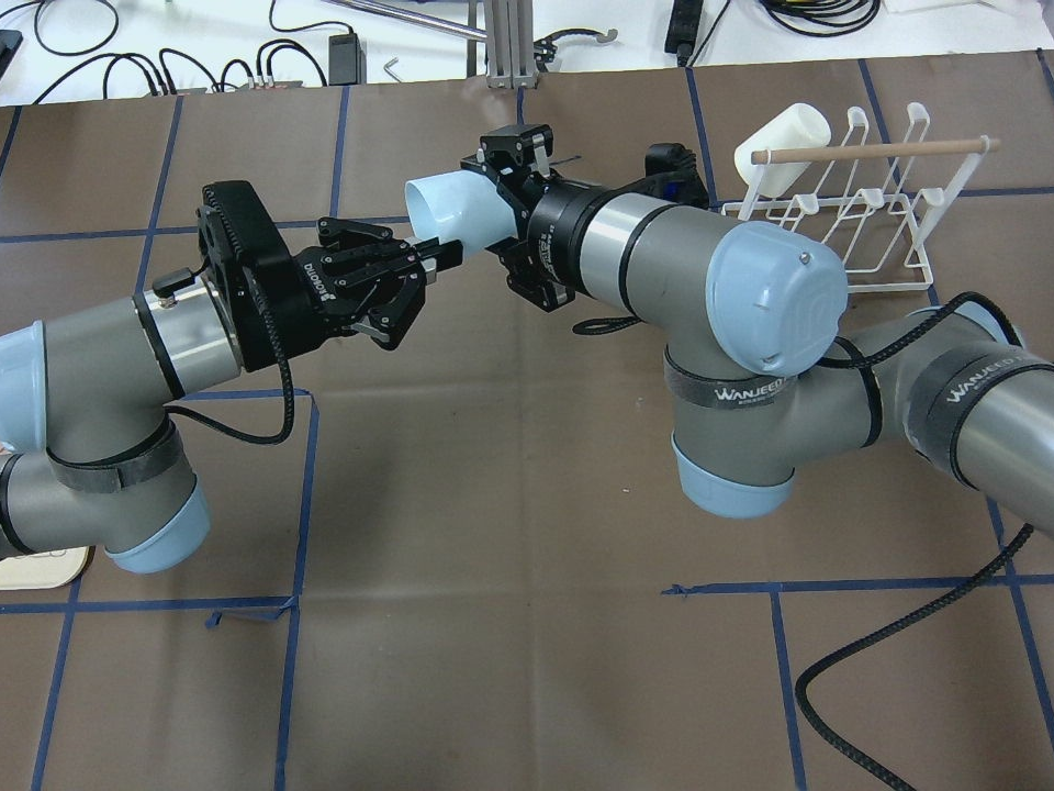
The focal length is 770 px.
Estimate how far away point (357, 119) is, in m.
1.062
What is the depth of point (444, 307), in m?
0.938
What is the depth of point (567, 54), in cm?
119.9
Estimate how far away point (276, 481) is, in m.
0.853
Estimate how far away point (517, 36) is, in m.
0.994
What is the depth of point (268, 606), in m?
0.795
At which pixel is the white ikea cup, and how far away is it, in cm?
(796, 125), 81.7 cm
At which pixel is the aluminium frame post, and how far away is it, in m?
(509, 23), 0.971 m
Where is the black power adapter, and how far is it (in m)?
(347, 59), 1.202 m
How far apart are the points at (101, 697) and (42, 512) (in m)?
0.340
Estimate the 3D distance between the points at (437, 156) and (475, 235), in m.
0.463
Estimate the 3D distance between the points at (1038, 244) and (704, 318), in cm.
74.7
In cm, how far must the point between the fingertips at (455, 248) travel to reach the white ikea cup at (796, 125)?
44.3
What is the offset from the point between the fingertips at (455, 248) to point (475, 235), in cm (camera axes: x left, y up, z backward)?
-1.6, 1.1, -0.5
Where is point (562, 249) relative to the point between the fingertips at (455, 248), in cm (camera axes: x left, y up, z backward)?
-7.8, -1.9, 9.5
